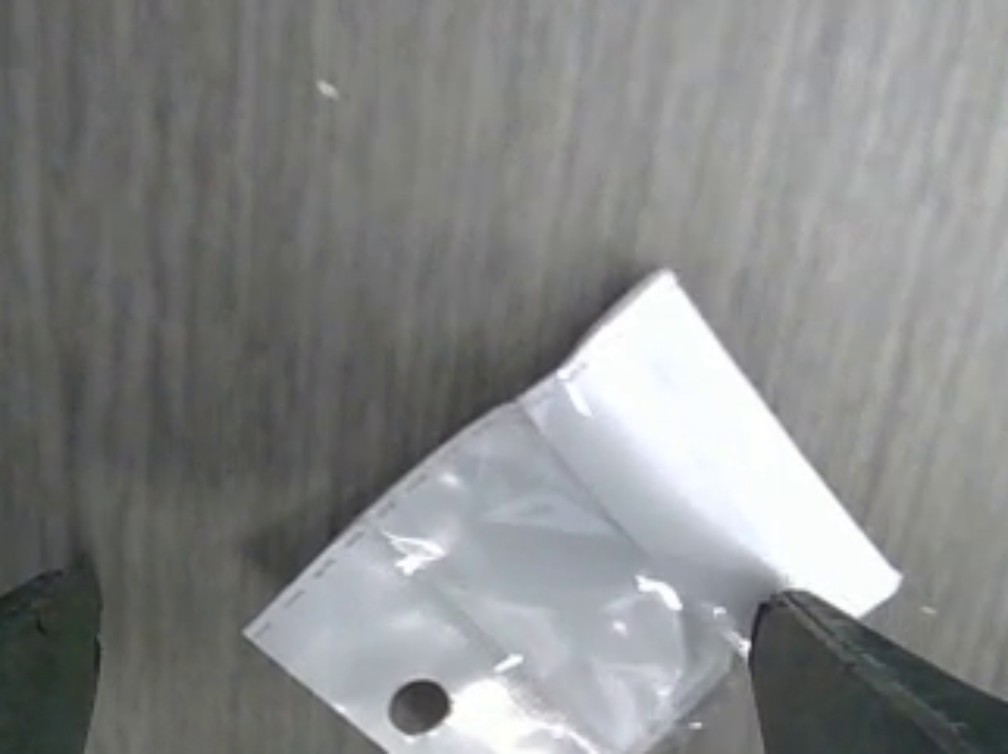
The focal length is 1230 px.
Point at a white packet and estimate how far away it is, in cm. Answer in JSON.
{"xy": [533, 611], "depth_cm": 15.6}
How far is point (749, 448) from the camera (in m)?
0.149
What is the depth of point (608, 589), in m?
0.156
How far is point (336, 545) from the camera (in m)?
0.150
